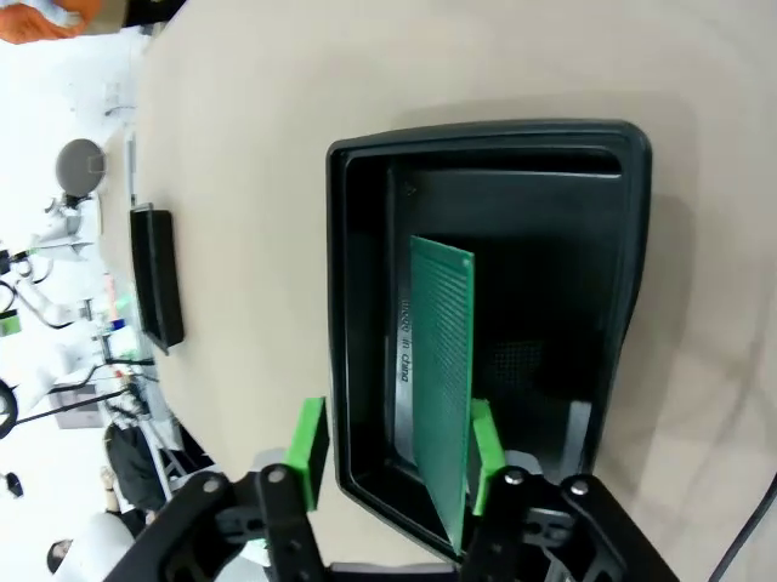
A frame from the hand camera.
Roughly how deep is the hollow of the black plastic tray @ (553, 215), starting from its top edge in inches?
1.1
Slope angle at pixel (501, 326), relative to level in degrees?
2
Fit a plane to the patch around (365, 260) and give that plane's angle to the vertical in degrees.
7
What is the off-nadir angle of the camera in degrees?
47
